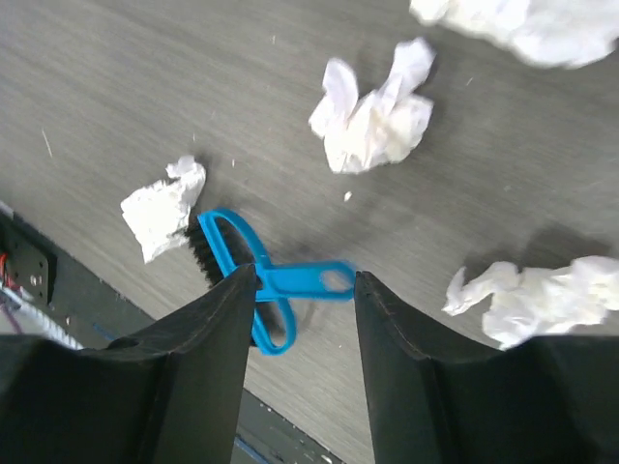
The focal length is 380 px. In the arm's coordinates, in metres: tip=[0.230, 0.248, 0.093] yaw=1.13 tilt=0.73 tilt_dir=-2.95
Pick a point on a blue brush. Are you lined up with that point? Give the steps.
Blue brush: pixel (224, 242)
Spot straight below the gripper: (370, 226)
Offset right in the image ≈ -0.097 m
Offset up in the image ≈ -0.022 m
Image right, in the arm's axes = (cos(yaw), sin(yaw)) = (cos(1.13), sin(1.13)) = (0.427, 0.904)
Image up, in the arm's axes = (-sin(yaw), cos(yaw)) = (-0.904, 0.427)
Move = offset right × image right + offset up × image up = -0.097 × (0.427, 0.904) + (-0.022) × (-0.904, 0.427) = (-0.022, -0.097) m
Goal = tip + move = (0.230, 0.248) + (-0.022, -0.097) = (0.208, 0.151) m
Distance to move = √((-0.022)² + (-0.097)²) = 0.099 m
Lined up (within 0.02 m)? 0.099 ≥ 0.02, so no
